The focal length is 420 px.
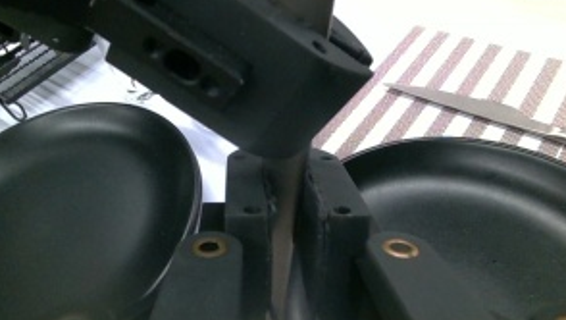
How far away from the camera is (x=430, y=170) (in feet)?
0.91

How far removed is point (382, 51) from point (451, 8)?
9.7cm

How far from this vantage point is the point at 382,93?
0.35m

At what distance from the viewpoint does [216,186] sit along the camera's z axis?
0.30 meters

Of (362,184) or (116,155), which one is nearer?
(362,184)

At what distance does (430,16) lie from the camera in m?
0.42

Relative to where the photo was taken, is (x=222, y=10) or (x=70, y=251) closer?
(x=222, y=10)

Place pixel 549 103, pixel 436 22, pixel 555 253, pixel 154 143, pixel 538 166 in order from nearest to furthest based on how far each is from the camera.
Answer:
pixel 555 253, pixel 538 166, pixel 154 143, pixel 549 103, pixel 436 22

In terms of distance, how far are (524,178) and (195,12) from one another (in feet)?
0.83

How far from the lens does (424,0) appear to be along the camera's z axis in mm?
444

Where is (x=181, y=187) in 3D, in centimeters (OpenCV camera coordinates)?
(-6.6, 1.8, 26.9)

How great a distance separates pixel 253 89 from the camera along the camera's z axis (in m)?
0.06

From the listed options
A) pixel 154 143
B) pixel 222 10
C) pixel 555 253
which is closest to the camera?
pixel 222 10

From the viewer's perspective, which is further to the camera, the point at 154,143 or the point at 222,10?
the point at 154,143

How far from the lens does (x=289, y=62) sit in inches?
2.27

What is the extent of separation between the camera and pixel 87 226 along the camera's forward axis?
0.27m

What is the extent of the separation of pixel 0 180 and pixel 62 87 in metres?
0.14

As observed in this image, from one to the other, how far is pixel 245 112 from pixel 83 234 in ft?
0.80

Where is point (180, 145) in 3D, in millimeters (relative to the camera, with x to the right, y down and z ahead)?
(-73, -10, 291)

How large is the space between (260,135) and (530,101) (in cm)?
32.8

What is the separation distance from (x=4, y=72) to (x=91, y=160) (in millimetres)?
191

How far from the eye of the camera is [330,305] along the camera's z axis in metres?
0.08

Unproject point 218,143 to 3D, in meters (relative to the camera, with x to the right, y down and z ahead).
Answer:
(-0.052, -0.013, 0.333)
